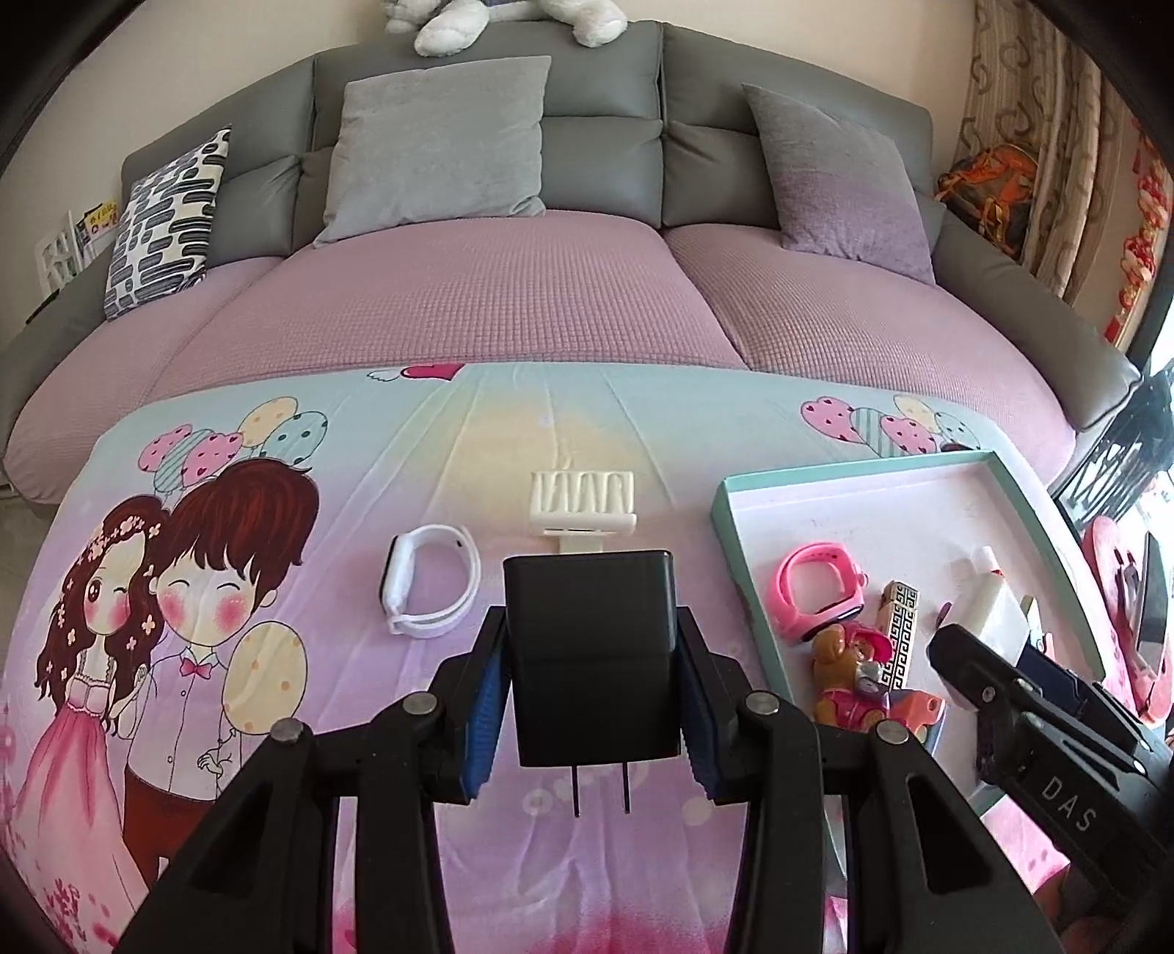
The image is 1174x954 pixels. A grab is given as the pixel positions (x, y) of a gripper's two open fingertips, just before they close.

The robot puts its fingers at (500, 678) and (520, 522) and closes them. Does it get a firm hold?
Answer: No

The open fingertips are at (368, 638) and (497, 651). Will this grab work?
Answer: No

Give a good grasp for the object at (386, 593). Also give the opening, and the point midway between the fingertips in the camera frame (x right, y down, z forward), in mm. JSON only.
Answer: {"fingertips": [[429, 520], [445, 668]], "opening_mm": 86, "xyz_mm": [-76, 41, 216]}

